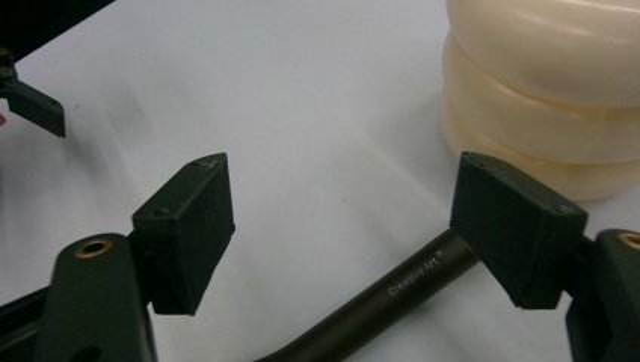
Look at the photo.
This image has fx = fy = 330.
* **point column 575, row 147 z distance from camera (m):** 0.116
* **point column 378, row 172 range from camera (m):** 0.190
* **point column 243, row 113 vs point column 604, row 252 closest:** point column 604, row 252
* **point column 476, row 64 depth (from camera) (m):** 0.126
